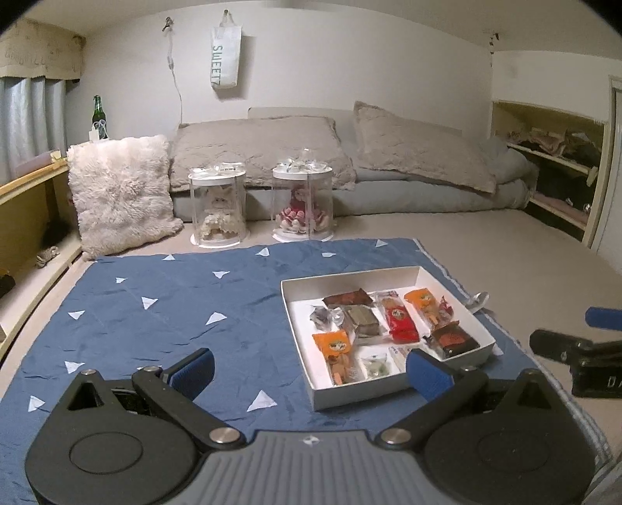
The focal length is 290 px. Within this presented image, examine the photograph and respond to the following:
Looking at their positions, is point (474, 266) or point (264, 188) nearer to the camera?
point (474, 266)

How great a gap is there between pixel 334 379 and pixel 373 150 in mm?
981

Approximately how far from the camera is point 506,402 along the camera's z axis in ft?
0.216

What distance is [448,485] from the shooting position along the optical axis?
1.62 inches

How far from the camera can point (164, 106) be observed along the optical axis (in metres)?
1.003

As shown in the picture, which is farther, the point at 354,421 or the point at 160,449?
the point at 354,421

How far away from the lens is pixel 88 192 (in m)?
0.621

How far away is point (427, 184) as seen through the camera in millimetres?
1105

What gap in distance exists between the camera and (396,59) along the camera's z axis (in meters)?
1.076

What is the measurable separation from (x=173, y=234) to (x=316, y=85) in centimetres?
92.2

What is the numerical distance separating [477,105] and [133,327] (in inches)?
74.65

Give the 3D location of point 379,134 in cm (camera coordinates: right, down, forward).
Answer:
(28.9, -63.4, 108.8)

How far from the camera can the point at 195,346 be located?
467mm

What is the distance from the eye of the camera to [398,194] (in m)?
1.086

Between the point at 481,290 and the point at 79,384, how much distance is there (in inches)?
30.21

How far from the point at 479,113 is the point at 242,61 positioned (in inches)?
52.38

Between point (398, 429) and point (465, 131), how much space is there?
179.7 centimetres

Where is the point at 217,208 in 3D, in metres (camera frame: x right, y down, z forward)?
(-0.278, -0.225, 0.818)

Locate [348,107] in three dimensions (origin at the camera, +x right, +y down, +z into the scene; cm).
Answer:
(18.0, -84.5, 119.3)

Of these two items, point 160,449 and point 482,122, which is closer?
point 160,449

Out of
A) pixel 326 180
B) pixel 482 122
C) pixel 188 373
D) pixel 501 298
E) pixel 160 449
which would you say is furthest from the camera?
pixel 482 122

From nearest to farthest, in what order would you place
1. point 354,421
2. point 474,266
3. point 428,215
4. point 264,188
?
1. point 354,421
2. point 474,266
3. point 264,188
4. point 428,215

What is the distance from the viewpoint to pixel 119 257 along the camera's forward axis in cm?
68.2
